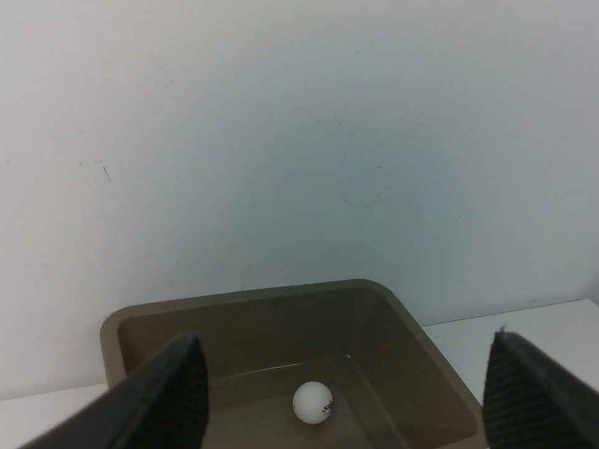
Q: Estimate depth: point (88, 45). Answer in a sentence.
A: The depth is 38.8 centimeters.
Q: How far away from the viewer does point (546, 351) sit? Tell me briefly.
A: 74.6 centimeters or so.
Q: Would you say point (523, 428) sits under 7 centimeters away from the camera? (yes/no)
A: No.
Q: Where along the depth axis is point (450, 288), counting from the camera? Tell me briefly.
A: Roughly 72.3 centimeters from the viewpoint.
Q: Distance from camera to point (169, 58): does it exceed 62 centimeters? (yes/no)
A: No.
